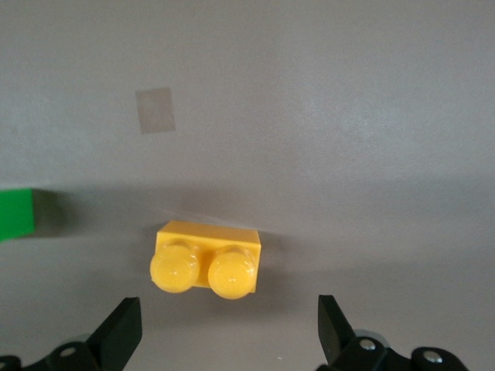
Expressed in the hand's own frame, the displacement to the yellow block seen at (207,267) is 15 millimetres left, 14 millimetres up and 15 millimetres forward.
